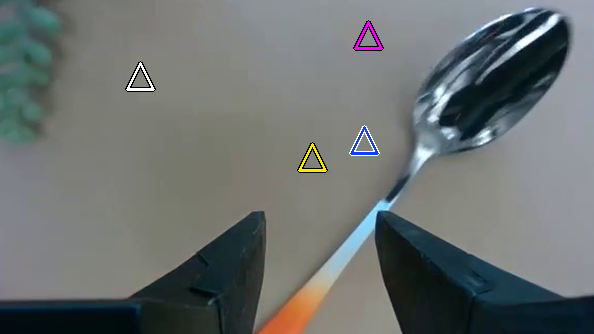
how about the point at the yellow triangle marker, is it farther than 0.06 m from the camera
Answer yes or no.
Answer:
Yes.
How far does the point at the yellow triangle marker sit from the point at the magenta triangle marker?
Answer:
0.05 m.
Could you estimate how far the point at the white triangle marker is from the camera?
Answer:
0.13 m.
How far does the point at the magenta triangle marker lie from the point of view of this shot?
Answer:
0.13 m.
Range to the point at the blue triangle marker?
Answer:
0.14 m.
